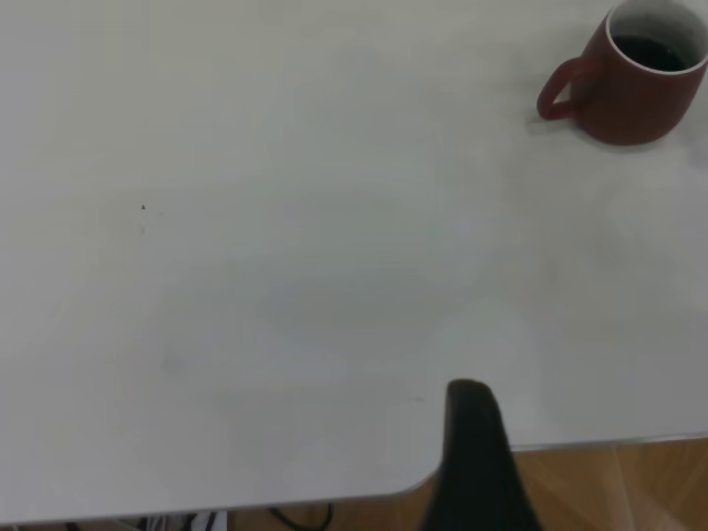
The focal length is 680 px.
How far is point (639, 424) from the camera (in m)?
0.47
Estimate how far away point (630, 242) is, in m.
0.53
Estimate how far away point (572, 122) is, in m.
0.58
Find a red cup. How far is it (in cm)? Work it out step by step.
Pixel: (625, 102)
Endpoints: (588, 44), (686, 110)
Size in the image = √((686 - 588)² + (110 - 44)²) = 118 px
Physical size ≈ 9.4 cm
Depth = focal length · physical size / size in the image = 680 · 9.4 / 118 = 54.2 cm
